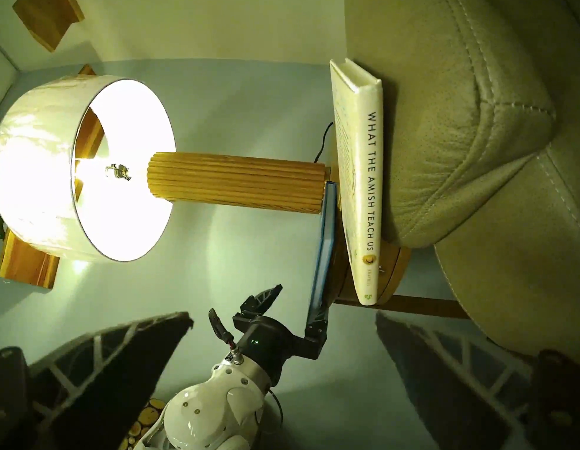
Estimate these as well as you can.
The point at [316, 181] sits 63.8 centimeters from the camera.
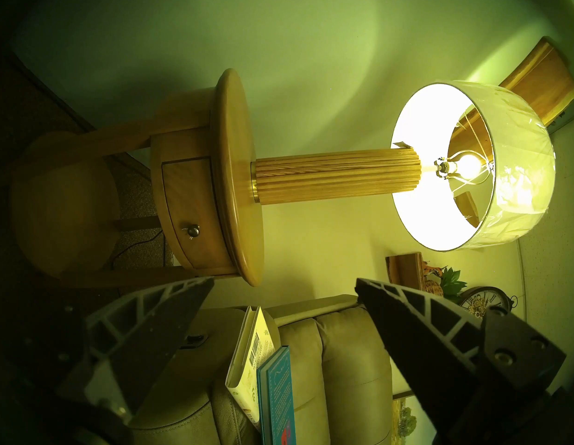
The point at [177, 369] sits 35.6 centimeters from the camera.
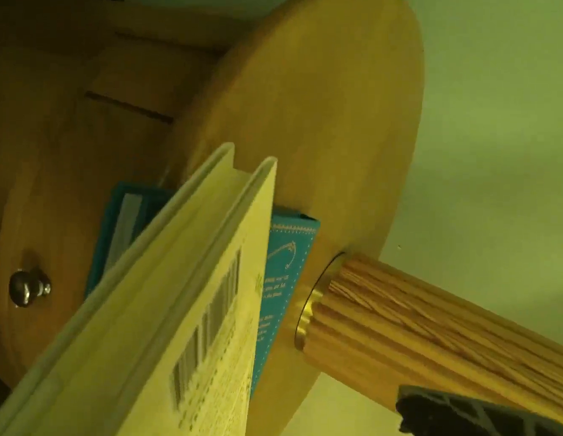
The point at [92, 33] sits 27.6 centimeters from the camera.
